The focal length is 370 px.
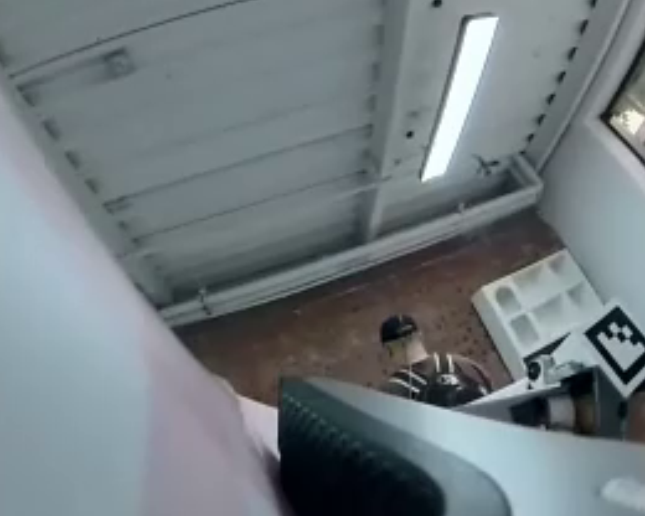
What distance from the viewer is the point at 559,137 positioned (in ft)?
10.480

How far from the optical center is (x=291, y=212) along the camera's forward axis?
2.873 m

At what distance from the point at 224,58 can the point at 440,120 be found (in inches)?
47.93

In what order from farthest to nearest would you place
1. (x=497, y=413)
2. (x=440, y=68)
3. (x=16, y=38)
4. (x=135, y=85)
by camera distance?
(x=440, y=68) > (x=135, y=85) > (x=16, y=38) > (x=497, y=413)

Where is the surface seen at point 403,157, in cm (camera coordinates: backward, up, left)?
(-280.0, 74.8, -62.5)

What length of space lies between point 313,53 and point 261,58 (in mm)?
282

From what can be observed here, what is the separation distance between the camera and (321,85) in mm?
1957

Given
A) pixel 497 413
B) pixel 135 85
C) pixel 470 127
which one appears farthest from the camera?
pixel 470 127

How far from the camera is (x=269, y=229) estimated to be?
9.894ft

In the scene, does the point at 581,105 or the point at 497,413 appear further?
the point at 581,105

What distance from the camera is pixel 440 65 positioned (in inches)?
84.38

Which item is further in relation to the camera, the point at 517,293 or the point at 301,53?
the point at 517,293

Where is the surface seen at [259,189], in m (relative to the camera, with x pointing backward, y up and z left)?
(-2.549, 0.474, 0.434)

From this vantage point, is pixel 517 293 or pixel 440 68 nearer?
pixel 440 68

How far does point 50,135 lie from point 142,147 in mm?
503

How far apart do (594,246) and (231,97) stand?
3413mm

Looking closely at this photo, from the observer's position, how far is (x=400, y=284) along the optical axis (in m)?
3.441

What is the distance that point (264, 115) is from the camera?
6.538 feet

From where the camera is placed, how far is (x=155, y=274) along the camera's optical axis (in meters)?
2.903

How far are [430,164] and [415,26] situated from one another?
0.947m

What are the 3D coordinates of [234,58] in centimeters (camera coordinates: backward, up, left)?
(-160.0, 95.9, 40.0)

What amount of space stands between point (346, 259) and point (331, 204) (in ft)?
1.525

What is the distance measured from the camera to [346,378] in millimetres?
3084
